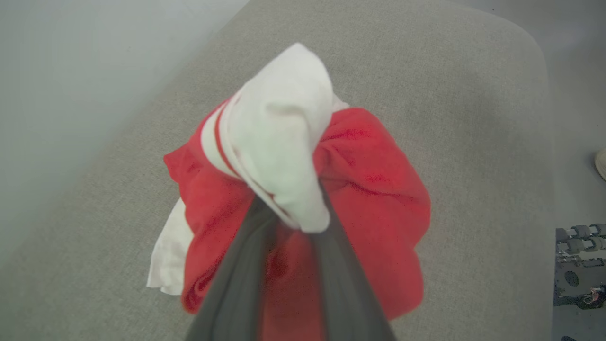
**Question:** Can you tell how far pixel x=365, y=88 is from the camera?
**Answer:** About 11.4 inches.

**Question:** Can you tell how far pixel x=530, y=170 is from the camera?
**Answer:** About 9.5 inches.

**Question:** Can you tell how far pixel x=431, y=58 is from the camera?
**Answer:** About 12.4 inches.

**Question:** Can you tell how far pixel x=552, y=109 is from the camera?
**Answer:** About 10.9 inches.

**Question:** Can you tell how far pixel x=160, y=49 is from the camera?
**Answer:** About 18.7 inches.

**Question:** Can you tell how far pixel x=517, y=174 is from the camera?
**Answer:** About 9.4 inches.

